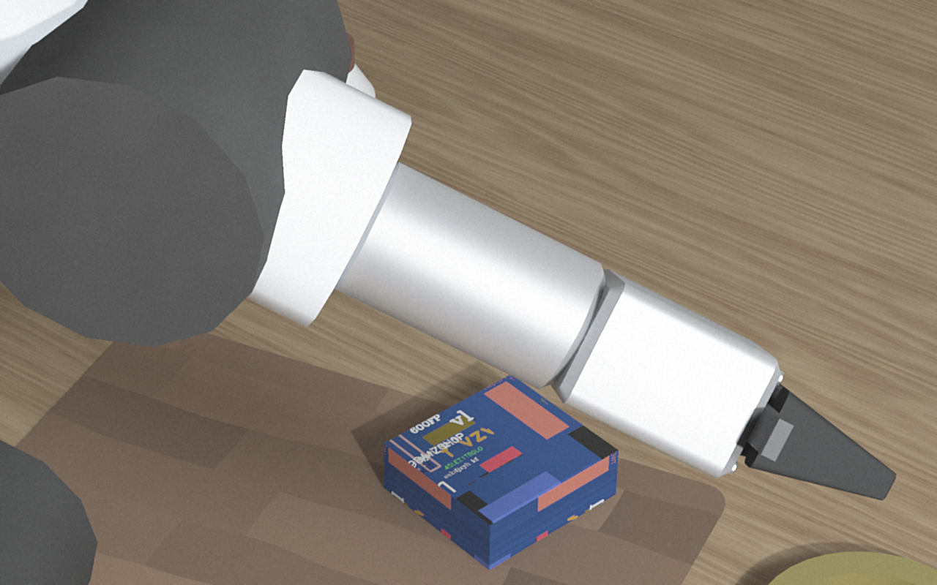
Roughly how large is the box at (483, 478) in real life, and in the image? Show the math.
Actual size ≈ 8.6 cm
Endpoints: (421, 516), (578, 422)
Apparent size = √((578 - 421)² + (516 - 422)²) = 183 px
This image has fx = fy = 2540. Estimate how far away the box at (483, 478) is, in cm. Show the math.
Distance from the camera = focal length · actual size / apparent size = 2540 · 8.6 / 183 = 119.4 cm
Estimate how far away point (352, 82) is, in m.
1.320
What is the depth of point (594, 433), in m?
1.179
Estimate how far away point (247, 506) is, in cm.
117.9
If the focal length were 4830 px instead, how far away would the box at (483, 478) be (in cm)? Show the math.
Distance from the camera = focal length · actual size / apparent size = 4830 · 8.6 / 183 = 227.0 cm
